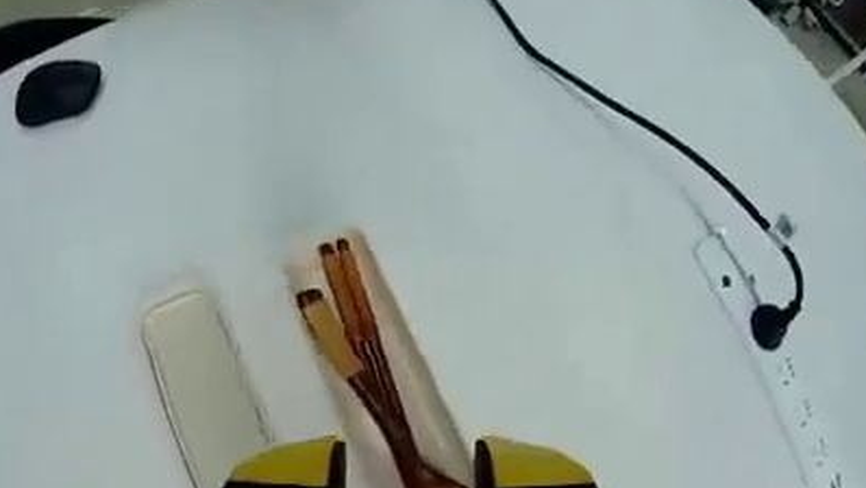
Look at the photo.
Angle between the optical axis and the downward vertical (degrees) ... 30°
